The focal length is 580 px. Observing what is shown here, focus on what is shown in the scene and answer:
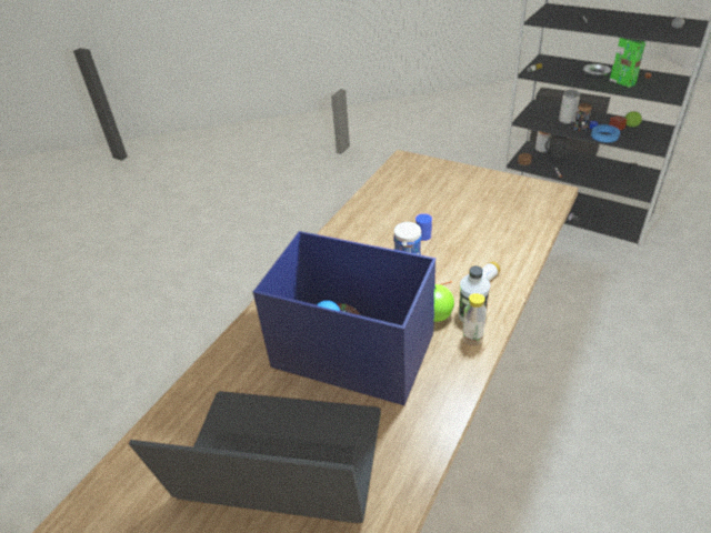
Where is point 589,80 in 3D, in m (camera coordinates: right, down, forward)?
(1.007, -0.801, 2.509)

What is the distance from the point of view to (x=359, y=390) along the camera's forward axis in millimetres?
1167

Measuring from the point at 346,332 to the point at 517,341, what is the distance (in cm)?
143.0

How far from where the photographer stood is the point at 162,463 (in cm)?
90.1

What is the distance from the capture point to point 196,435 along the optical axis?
1.120 m

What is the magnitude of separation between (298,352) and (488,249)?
0.602 meters

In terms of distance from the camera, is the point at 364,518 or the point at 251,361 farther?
the point at 251,361

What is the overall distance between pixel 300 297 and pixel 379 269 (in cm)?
20.5

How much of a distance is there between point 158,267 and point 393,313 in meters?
1.864

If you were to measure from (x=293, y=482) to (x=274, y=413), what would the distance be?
27.0 centimetres

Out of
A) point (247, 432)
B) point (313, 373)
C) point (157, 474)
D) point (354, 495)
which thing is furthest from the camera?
point (313, 373)

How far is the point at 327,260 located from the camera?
1.253 meters

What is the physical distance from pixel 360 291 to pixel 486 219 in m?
0.505

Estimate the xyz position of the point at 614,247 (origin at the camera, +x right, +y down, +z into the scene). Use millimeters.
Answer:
(1214, -91, 2728)

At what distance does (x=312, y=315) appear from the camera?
3.522ft

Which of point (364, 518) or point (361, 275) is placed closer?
point (364, 518)

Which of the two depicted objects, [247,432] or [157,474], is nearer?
[157,474]

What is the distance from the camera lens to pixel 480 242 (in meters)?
1.517

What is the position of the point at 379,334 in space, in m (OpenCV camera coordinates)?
(0.042, 0.121, 1.036)

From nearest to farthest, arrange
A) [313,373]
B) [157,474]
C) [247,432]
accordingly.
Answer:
[157,474], [247,432], [313,373]

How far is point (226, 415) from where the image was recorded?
3.729 ft

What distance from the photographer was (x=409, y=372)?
111.6 centimetres

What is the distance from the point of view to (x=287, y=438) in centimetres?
109.0
